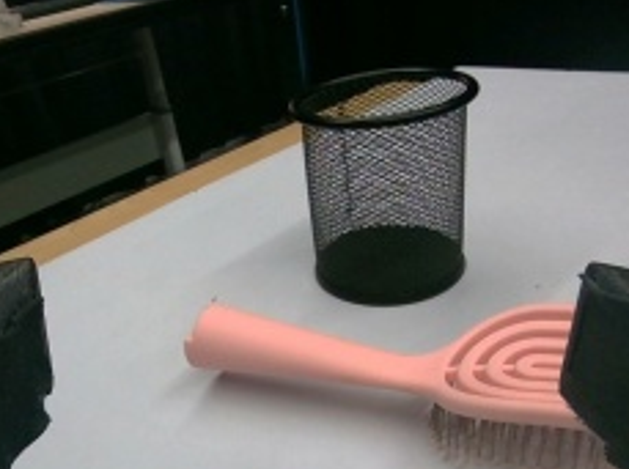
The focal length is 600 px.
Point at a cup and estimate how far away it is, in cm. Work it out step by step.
Pixel: (366, 245)
Edges: (384, 72), (384, 303)
Span in pixels = 303 − 72 = 231 px
True span ≈ 12.6 cm
Distance = focal length × true span ÷ span in pixels = 600 × 12.6 ÷ 231 = 32.7 cm
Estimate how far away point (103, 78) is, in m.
1.843
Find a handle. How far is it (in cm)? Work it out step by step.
Pixel: (245, 344)
Edges: (194, 334), (421, 362)
Span in pixels = √((421 − 194)² + (362 − 334)²) = 229 px
True span ≈ 9.6 cm
Distance = focal length × true span ÷ span in pixels = 600 × 9.6 ÷ 229 = 25.2 cm
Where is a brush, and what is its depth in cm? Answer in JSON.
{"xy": [504, 421], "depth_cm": 20.4}
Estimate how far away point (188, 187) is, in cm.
55.4
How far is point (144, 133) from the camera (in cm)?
194.9
